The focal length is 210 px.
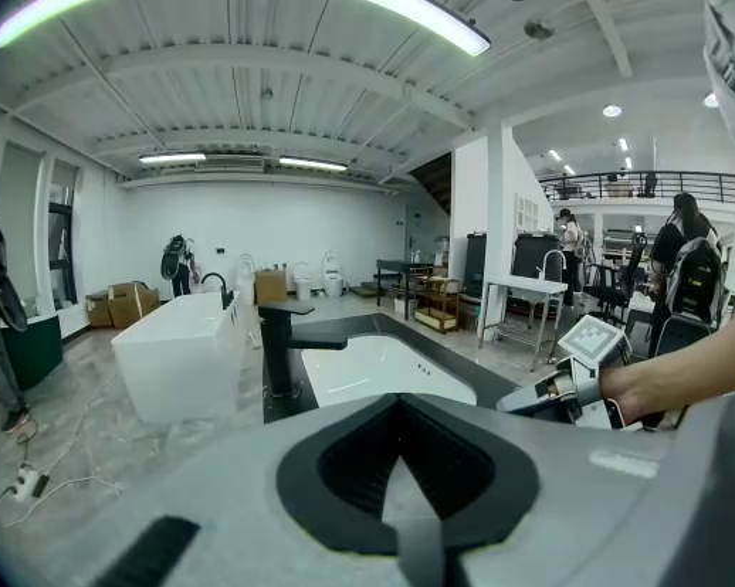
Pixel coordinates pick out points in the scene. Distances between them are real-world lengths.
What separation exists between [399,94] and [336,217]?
11.454ft

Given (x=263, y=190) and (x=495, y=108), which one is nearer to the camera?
(x=495, y=108)

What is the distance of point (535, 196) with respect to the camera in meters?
3.71

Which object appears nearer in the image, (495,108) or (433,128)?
(495,108)

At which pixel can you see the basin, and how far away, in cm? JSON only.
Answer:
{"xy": [373, 372], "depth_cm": 58.4}

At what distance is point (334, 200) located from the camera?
16.497 ft

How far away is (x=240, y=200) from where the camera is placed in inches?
166.71

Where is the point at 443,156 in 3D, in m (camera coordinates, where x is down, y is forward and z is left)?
(-2.482, 3.296, -1.311)

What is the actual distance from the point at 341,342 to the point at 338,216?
17.131 feet

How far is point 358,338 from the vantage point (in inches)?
27.92

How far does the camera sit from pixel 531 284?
5.582 feet

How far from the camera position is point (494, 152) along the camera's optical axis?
202.5 cm

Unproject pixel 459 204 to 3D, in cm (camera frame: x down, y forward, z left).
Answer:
(-142.1, 304.9, -142.8)

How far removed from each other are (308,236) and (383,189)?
7.215 feet

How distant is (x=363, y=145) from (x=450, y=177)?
182.1 centimetres

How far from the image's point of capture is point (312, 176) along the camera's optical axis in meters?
4.56

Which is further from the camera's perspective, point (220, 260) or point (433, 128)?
point (220, 260)

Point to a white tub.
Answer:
(183, 350)

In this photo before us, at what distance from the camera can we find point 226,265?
14.339 ft
